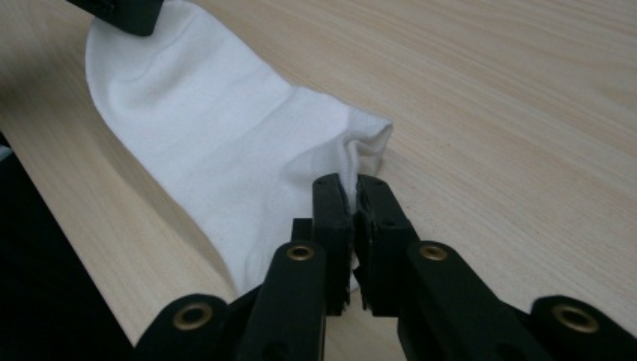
The spot at (53, 259) lies at roughly twenty-four centimetres from the camera.
The camera's distance to the spot at (149, 119) comes out to seventeen centimetres.
The distance of the spot at (591, 27) from the sock at (226, 142) is about twenty-two centimetres.
The camera depth at the sock at (226, 142) is seventeen centimetres.
The spot at (358, 84) appears at a camera distance of nineteen centimetres.
